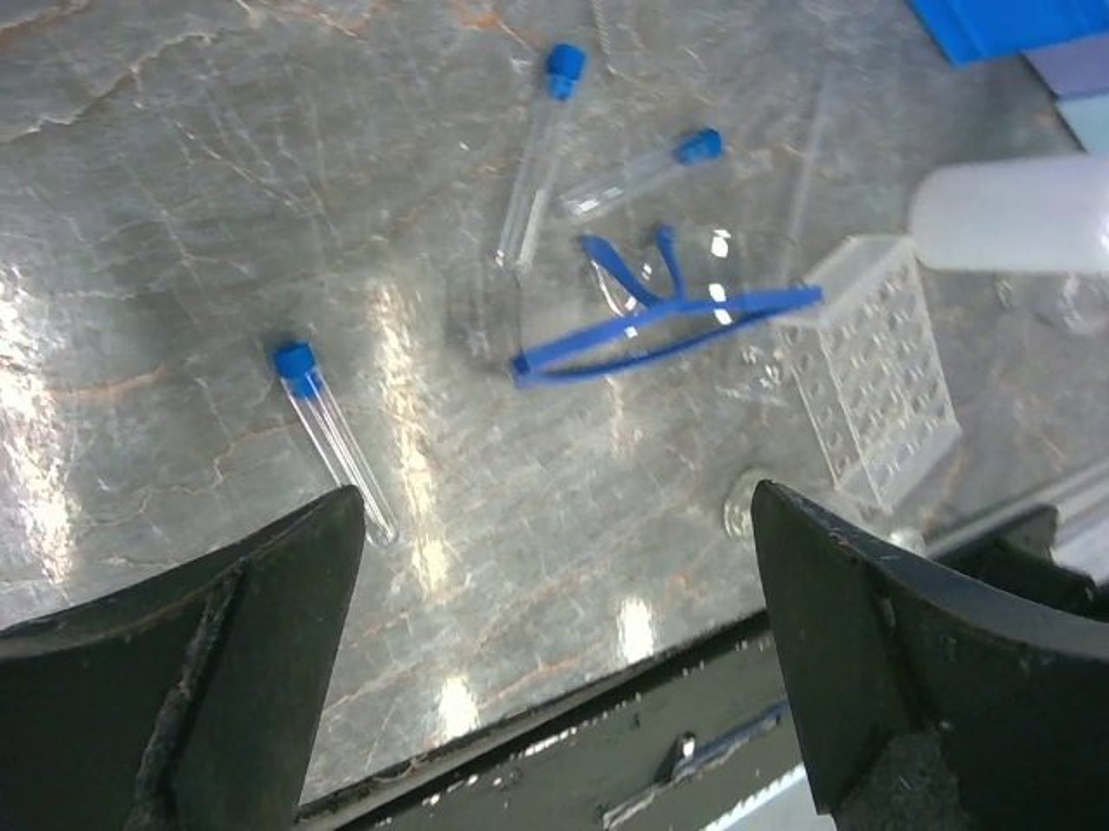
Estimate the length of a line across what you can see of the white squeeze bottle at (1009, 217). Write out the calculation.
True size ≈ 5.7 cm
Edge pixels: (1009, 161), (1009, 270)
Size in pixels = 270 − 161 = 109 px
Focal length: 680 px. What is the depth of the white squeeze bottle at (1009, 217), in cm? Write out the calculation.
Depth = focal length × true size ÷ size in pixels = 680 × 5.7 ÷ 109 = 35.6 cm
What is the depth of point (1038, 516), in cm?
53.9
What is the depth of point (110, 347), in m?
0.208
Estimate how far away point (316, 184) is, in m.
0.229
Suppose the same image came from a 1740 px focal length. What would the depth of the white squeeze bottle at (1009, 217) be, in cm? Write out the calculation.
Depth = focal length × true size ÷ size in pixels = 1740 × 5.7 ÷ 109 = 91.0 cm
